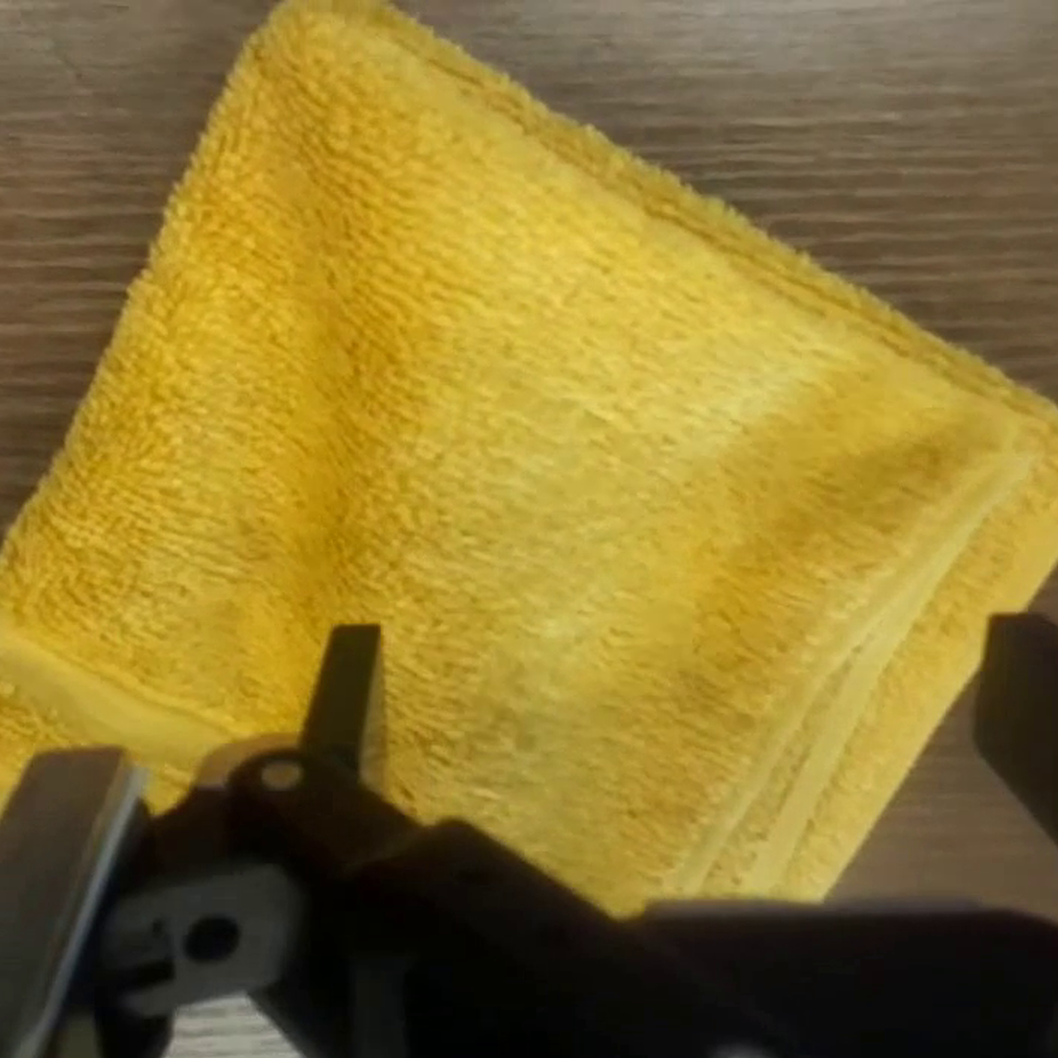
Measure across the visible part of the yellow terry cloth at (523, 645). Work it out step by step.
True span ≈ 17.2 cm
Opposite edges: (92, 389), (856, 843)
Span in pixels = √((856 - 92)² + (843 - 389)²) = 889 px
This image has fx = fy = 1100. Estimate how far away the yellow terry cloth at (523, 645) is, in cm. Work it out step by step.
Depth = focal length × true span / span in pixels = 1100 × 17.2 / 889 = 21.3 cm
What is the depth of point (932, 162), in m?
0.20
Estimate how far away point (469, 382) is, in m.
0.19
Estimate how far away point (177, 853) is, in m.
0.11
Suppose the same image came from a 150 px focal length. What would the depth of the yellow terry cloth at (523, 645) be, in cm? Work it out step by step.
Depth = focal length × true span / span in pixels = 150 × 17.2 / 889 = 2.9 cm
